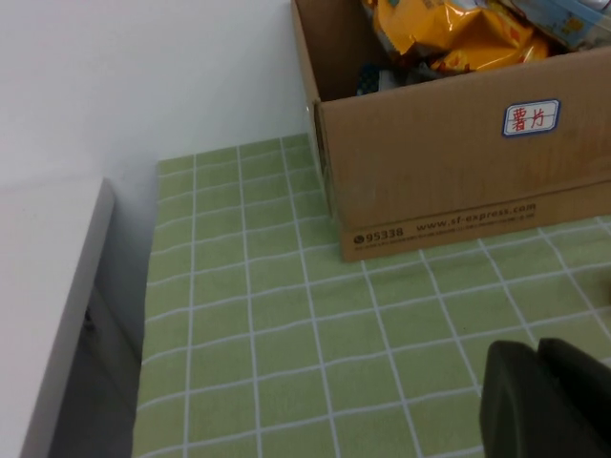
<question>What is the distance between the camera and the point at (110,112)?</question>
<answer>62.8 centimeters</answer>
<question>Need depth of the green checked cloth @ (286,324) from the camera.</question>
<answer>45.8 centimeters</answer>
